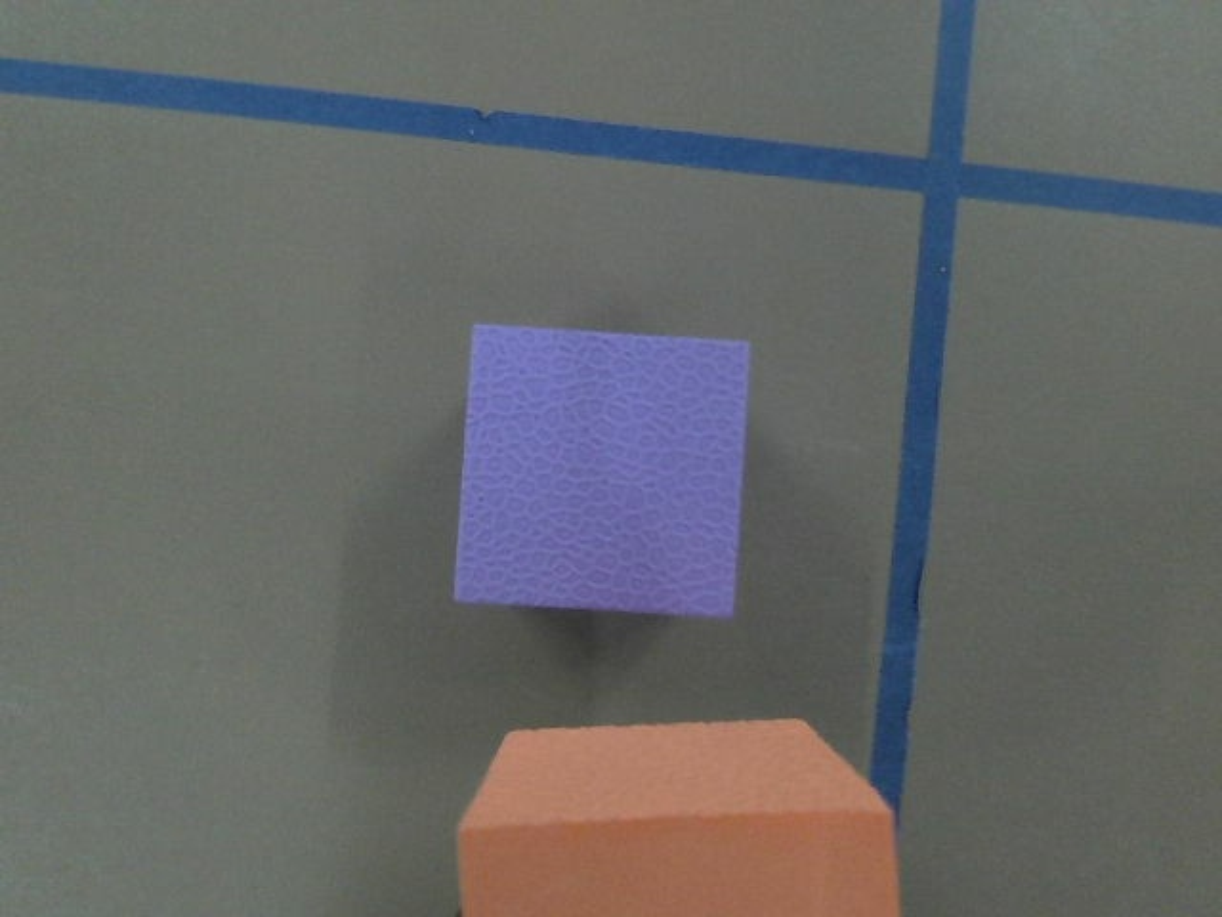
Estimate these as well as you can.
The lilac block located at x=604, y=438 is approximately 5.9cm in width.
